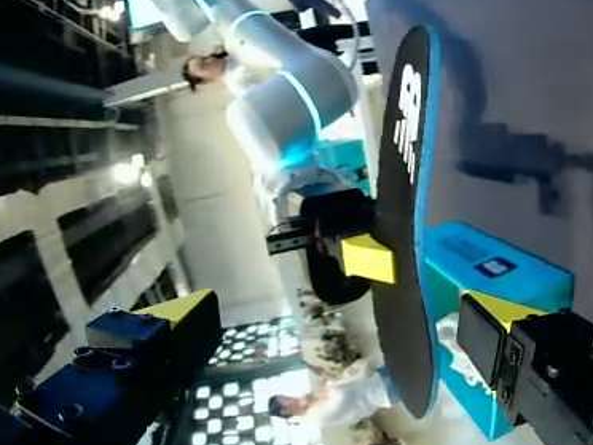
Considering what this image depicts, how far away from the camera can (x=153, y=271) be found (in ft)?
23.665

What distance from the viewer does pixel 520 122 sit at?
1.292ft

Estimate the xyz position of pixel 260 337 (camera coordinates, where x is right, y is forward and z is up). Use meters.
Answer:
(-0.985, 8.470, -3.013)

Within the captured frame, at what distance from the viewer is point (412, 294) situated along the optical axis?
177 mm

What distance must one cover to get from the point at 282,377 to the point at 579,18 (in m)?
8.114

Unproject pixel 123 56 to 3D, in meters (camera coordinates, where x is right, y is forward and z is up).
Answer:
(-4.235, 6.503, 3.647)

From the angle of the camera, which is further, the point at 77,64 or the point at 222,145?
the point at 222,145

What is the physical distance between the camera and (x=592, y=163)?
10.97 inches

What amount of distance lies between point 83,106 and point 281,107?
6746 millimetres

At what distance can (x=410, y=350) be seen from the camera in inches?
7.72

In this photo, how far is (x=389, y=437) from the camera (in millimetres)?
5385

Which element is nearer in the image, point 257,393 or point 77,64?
point 77,64

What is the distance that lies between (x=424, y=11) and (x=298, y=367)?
800.4 centimetres

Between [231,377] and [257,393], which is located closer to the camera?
[257,393]

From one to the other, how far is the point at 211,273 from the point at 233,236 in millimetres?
1209

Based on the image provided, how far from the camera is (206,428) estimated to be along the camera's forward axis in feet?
20.309

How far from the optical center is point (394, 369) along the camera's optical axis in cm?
23.8

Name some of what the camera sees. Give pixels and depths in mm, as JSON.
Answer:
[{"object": "insole", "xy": [405, 209], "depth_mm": 165}]
